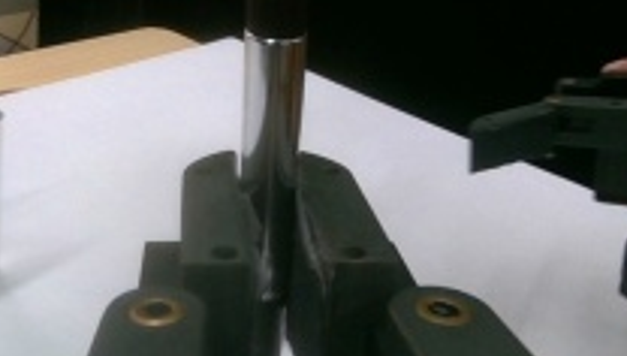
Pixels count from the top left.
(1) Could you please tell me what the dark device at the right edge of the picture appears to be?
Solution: It appears to be part of another dark gripper.
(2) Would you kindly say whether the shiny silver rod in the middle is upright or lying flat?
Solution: The shiny silver rod is upright in the picture.
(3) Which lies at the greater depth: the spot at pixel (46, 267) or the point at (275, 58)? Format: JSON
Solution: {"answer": "spot at pixel (46, 267)"}
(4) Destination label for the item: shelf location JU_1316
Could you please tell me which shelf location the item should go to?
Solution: Shelf location JU_1316
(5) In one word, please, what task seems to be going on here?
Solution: Grasping
